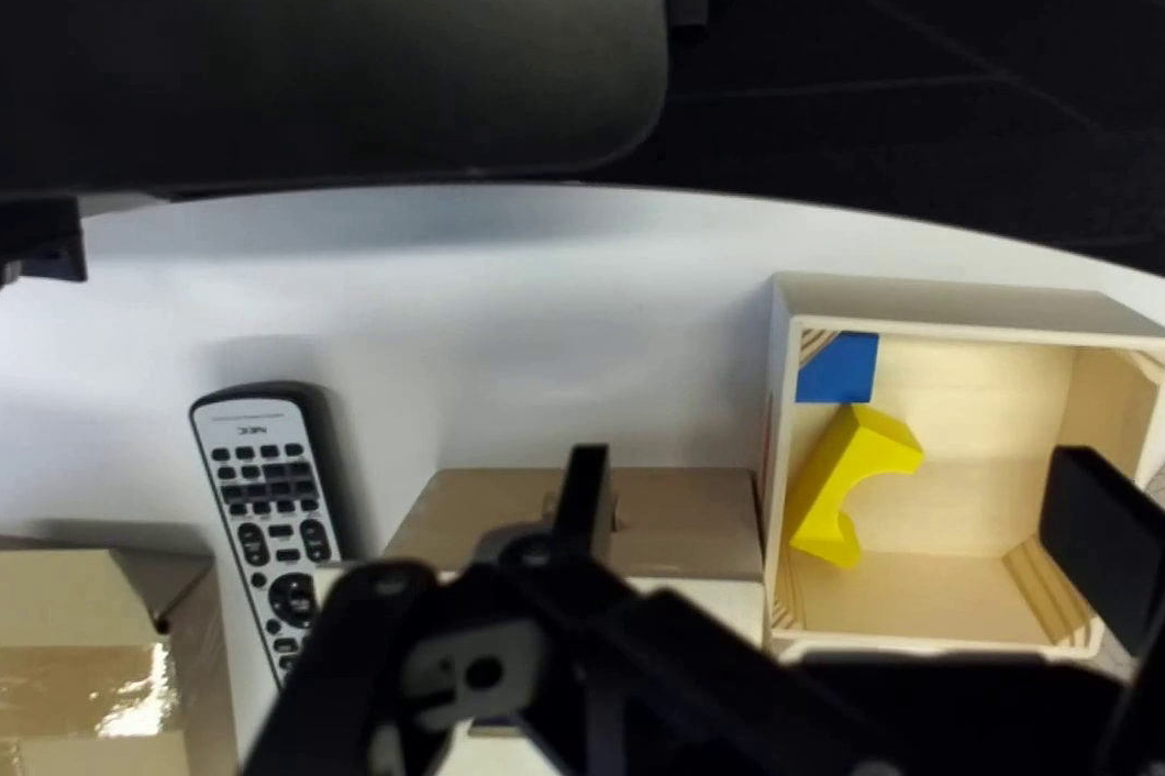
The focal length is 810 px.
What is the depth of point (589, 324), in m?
0.339
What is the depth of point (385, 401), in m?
0.351
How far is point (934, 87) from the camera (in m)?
1.026
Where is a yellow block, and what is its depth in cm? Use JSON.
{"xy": [868, 444], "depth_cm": 32.9}
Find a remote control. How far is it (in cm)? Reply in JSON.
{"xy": [263, 425], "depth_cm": 33.9}
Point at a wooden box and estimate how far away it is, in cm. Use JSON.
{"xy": [1024, 370], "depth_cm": 34.5}
